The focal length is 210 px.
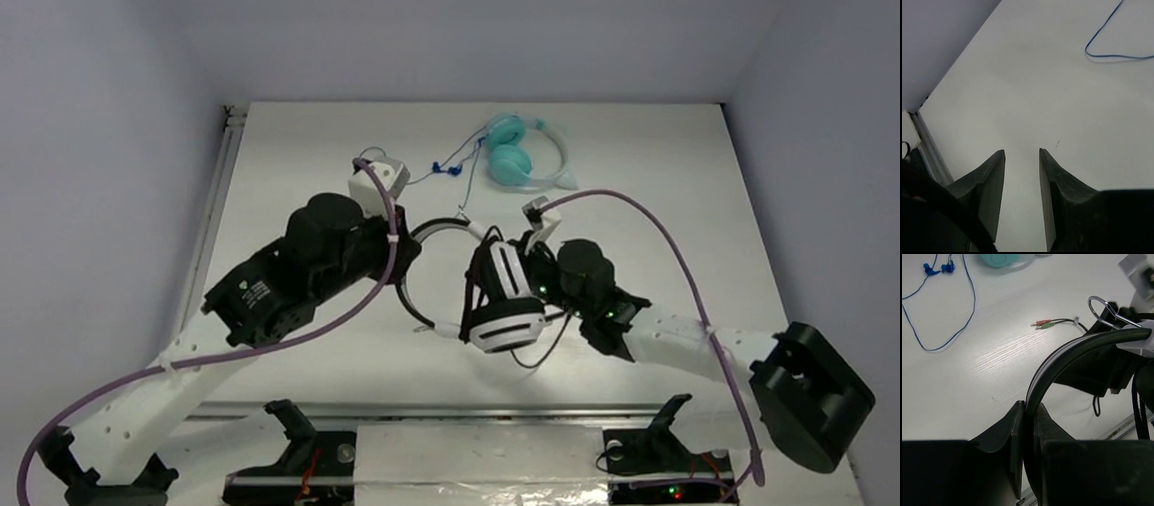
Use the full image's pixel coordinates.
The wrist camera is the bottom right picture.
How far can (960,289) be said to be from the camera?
459 millimetres

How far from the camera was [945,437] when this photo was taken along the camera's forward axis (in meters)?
0.391

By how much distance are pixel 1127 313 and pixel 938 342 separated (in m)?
0.356

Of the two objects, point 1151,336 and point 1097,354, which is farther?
point 1097,354

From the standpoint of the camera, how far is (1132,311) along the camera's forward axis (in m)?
0.232

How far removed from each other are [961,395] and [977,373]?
5.4 centimetres

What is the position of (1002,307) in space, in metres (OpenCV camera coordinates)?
(-0.056, -0.163, 0.469)

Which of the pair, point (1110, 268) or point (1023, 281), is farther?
point (1110, 268)

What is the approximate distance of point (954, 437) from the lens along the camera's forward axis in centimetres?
39.4

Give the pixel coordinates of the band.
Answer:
(1067, 356)

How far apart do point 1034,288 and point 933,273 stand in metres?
0.222

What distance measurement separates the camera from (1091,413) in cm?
45.5

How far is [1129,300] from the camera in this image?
0.544 metres

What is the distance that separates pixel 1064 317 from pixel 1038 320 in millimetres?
66

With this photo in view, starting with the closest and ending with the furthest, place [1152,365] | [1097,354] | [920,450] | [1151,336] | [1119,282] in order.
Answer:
[920,450]
[1151,336]
[1152,365]
[1097,354]
[1119,282]

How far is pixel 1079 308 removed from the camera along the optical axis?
1.664 feet

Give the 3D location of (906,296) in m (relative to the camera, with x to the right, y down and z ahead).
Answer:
(-0.250, -0.171, 0.434)

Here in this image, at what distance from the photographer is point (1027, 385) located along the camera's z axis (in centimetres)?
44.1
